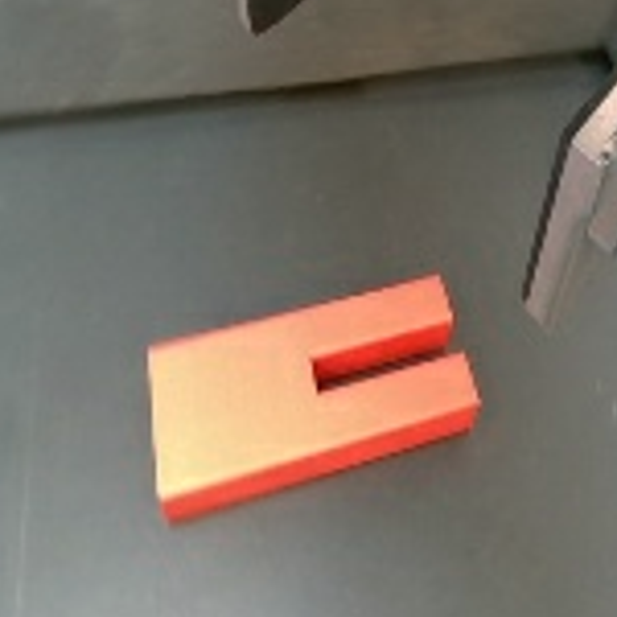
Report the depth value at the surface at (141, 610). No need to be exact.
Around 19 cm
Tell me whether the surface at (121, 228) is closer to the camera than the surface at (18, 528).
No
How far away from the viewer does the surface at (207, 532) sit? No need to be exact.
Around 20 cm
Is the camera closer to the surface at (166, 71) than to the surface at (347, 602)?
No
